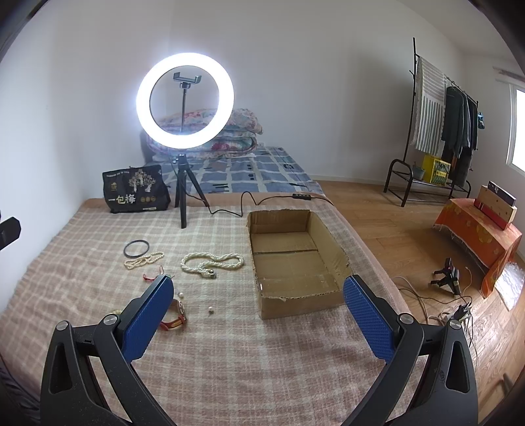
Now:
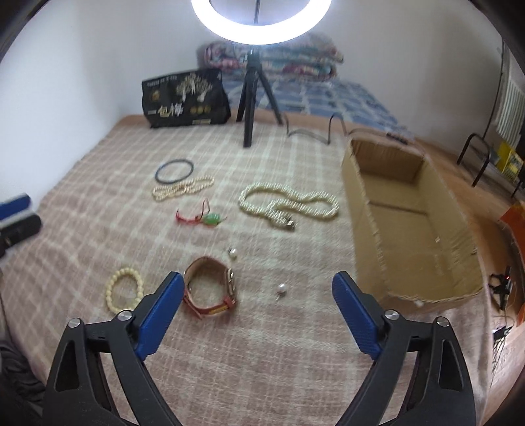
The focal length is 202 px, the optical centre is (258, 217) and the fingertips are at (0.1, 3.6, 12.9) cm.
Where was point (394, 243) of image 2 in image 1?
[283, 274]
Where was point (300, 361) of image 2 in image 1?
[227, 346]
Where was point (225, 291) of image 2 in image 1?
[179, 313]
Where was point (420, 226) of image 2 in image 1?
[310, 259]
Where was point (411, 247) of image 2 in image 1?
[299, 274]
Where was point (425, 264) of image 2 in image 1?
[311, 282]
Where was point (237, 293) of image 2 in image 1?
[186, 315]
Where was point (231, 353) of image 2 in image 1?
[187, 347]
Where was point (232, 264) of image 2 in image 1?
[181, 300]
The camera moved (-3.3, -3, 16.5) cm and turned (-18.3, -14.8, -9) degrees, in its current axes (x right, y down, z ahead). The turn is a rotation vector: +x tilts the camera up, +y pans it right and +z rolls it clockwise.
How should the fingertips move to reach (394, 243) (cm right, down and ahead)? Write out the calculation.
In image 1: (283, 274)
Lens distortion: too large to triangulate
Depth by eye ≈ 21.7 cm
Right of the camera ≈ 17.5 cm
Down from the camera ≈ 3.3 cm
From the fingertips = (right, down, depth) - fingertips = (17.5, 3.3, 21.7) - (0.1, 3.6, 12.9) = (17.4, -0.3, 8.8) cm
Would the fingertips close on that exact spot? no
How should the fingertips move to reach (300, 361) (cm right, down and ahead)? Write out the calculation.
In image 1: (227, 346)
Lens distortion: large, but it has little effect on this depth
Corrected for the turn = (227, 346) rotated by (18.3, 14.8, 9) degrees = (268, 266)
Shift in y = 266 - 361 = -95 px
Pixels from centre = 266 - 217 = 49 px
Depth = (focal length × move down - pixels from centre × move ahead) / shift = (202 × (-3) - 49 × 16.5) / (-95) = (-606 - 808.5) / (-95) = -1414.5 / (-95) = 14.9 cm
Right of the camera ≈ 3.8 cm
Down from the camera ≈ 13.3 cm
From the fingertips = (right, down, depth) - fingertips = (3.8, 13.3, 14.9) - (0.1, 3.6, 12.9) = (3.7, 9.7, 2.0) cm
Would the fingertips close on that exact spot? no
